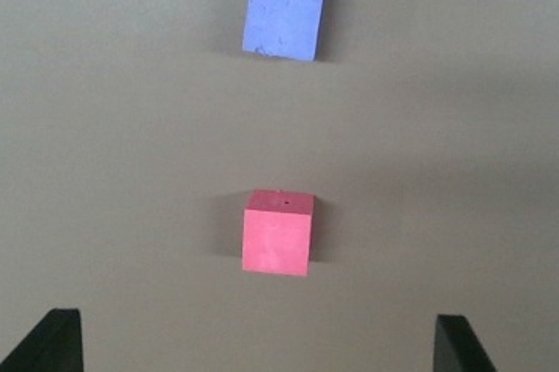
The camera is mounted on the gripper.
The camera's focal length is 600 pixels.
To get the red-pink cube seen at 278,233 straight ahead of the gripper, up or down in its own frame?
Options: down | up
down
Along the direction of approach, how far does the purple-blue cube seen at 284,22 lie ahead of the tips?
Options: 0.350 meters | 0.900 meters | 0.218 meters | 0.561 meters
0.350 meters
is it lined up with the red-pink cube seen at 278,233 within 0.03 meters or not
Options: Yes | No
No
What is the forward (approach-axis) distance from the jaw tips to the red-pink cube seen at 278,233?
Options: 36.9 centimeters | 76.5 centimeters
36.9 centimeters
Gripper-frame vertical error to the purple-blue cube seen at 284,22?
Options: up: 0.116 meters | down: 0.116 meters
up: 0.116 meters
